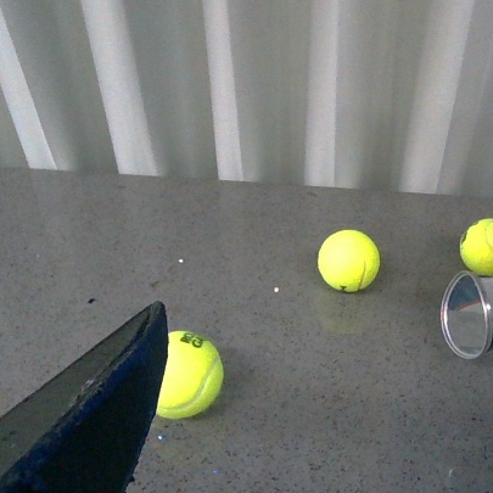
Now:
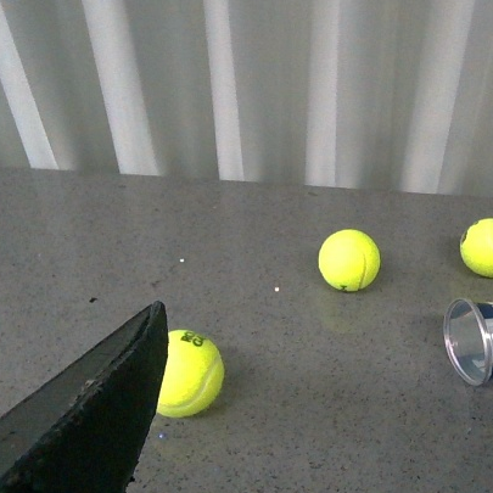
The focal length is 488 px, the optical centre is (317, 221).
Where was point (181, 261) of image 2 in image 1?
[180, 261]
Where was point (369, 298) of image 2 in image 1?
[369, 299]
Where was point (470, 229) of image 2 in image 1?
[470, 229]
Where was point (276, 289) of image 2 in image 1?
[276, 289]
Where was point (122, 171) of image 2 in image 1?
[121, 171]
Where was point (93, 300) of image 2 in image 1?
[91, 300]
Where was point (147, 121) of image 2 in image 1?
[146, 121]
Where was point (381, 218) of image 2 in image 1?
[381, 218]
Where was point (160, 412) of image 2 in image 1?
[159, 413]
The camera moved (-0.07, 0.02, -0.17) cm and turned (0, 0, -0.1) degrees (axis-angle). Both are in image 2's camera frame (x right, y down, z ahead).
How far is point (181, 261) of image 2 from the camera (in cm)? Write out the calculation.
Same point in image 1: (180, 261)
Lens distortion: small
Corrected for the turn = (180, 261) rotated by (0, 0, 0.1) degrees = (180, 261)
Shift in x = 180 - 181 = -1 px, too small to triangulate
Depth ≈ 57.3 cm
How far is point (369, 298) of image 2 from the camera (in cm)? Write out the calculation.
Same point in image 1: (369, 299)
Lens distortion: small
Corrected for the turn = (369, 299) rotated by (0, 0, 0.1) degrees = (369, 299)
Shift in y = 299 - 298 = 1 px, too small to triangulate
Depth ≈ 53.4 cm
